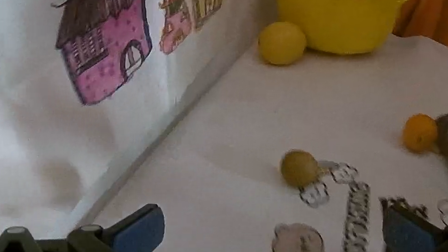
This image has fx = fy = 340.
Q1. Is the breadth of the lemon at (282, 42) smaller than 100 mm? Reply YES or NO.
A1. YES

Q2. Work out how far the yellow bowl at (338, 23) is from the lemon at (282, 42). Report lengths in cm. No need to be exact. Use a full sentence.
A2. The vector from the yellow bowl at (338, 23) to the lemon at (282, 42) has a length of 8 cm.

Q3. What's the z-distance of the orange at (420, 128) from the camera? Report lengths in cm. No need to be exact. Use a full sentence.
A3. The orange at (420, 128) lies at roughly 29 cm from the camera.

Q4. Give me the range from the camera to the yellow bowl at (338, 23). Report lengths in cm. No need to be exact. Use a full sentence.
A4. Measured from the camera, the yellow bowl at (338, 23) is 43 cm away.

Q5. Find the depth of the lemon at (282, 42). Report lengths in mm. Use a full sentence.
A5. The estimated depth of the lemon at (282, 42) from the camera is 420 mm.

